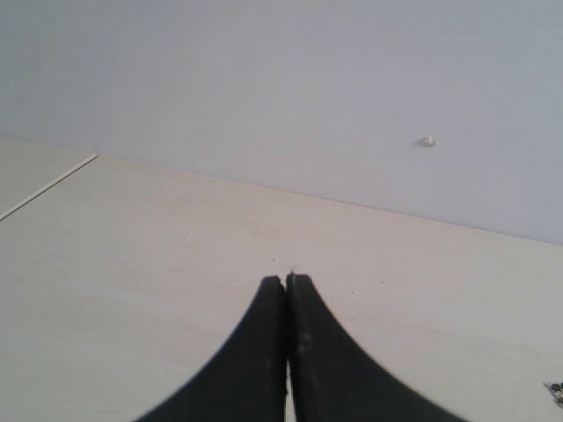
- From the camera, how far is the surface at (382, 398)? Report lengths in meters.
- 0.063 m.
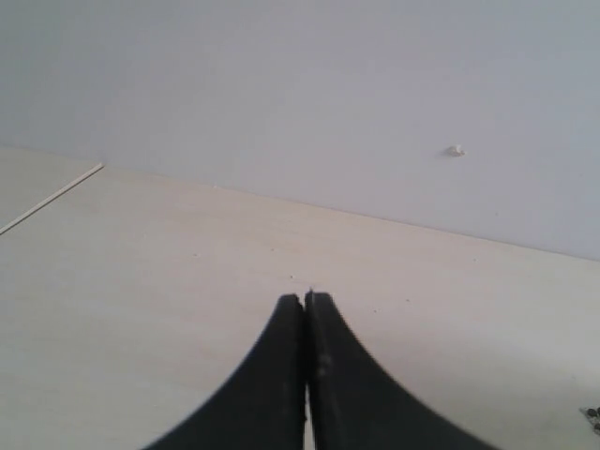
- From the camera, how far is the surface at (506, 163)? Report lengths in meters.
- 0.624 m.
